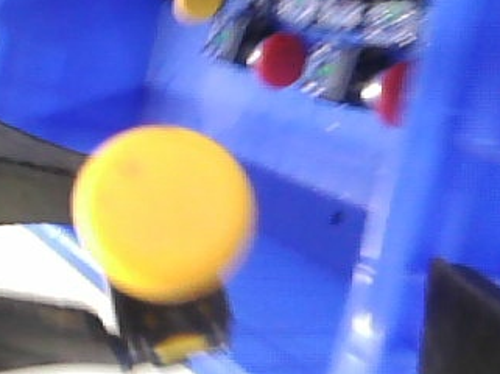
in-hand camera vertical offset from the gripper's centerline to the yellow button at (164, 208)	Up 3 mm.
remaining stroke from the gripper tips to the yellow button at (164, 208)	35 mm.
